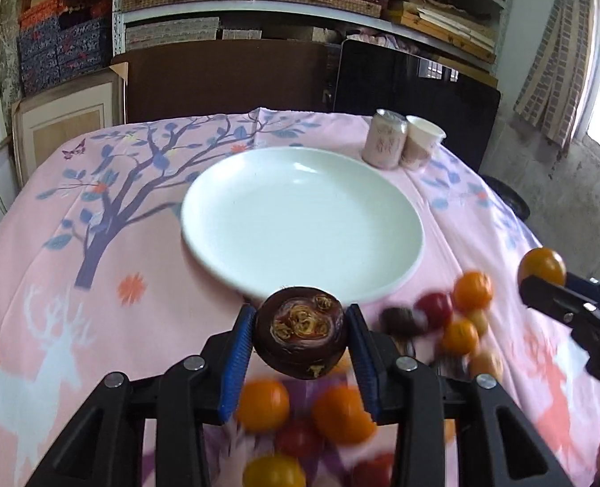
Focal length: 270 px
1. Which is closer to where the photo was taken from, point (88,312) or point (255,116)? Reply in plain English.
The nearer one is point (88,312).
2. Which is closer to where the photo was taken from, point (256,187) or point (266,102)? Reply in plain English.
The nearer one is point (256,187).
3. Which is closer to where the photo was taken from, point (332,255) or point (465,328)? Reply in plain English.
The nearer one is point (465,328).
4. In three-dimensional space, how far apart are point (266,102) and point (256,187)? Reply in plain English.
approx 86.0 cm
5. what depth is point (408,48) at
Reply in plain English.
105.4 cm from the camera.
